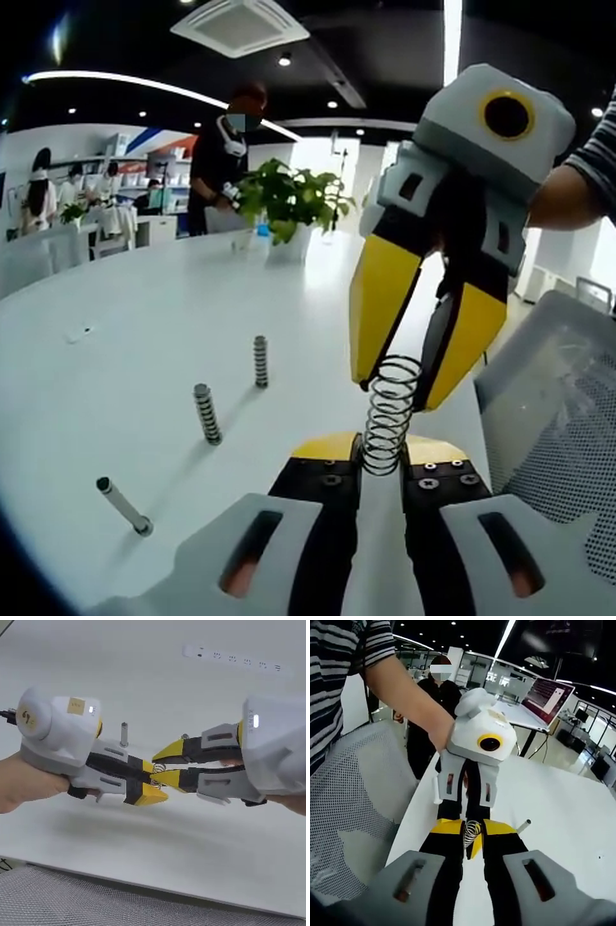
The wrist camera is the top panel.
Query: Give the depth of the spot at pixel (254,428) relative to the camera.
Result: ~23.6 cm
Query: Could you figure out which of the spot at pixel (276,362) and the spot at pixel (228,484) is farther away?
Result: the spot at pixel (276,362)
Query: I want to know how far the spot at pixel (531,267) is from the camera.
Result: ~311.0 cm
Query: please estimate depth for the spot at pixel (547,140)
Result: ~7.6 cm
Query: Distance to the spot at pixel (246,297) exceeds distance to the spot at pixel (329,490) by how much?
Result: ~49.0 cm
